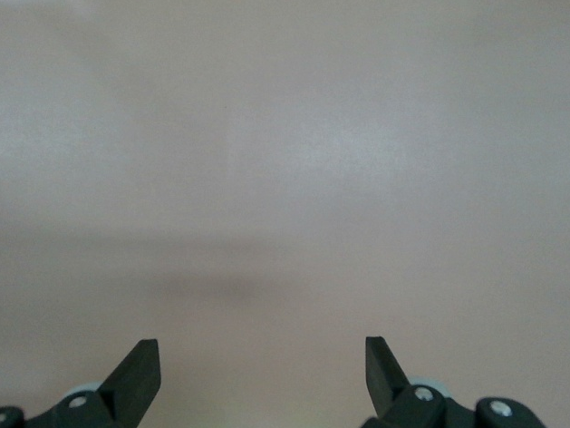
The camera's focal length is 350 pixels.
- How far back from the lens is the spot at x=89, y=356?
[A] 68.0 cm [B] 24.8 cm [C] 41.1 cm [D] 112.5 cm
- A
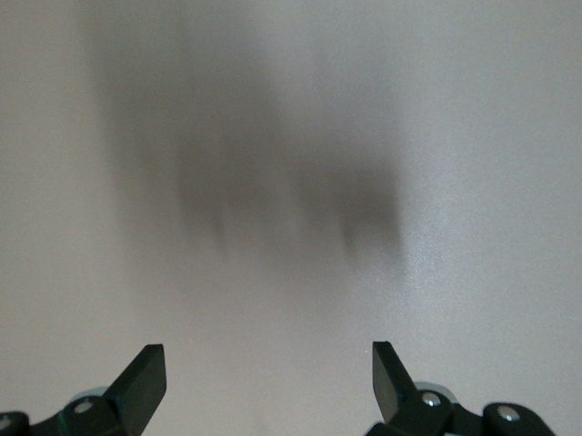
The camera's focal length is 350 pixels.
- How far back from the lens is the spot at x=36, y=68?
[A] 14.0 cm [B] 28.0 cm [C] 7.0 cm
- B
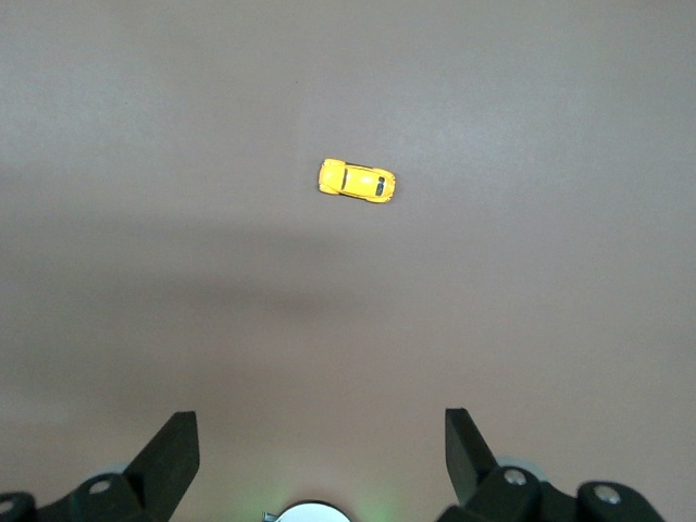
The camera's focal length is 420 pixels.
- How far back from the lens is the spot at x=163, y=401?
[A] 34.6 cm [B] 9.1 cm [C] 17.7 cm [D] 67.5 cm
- D
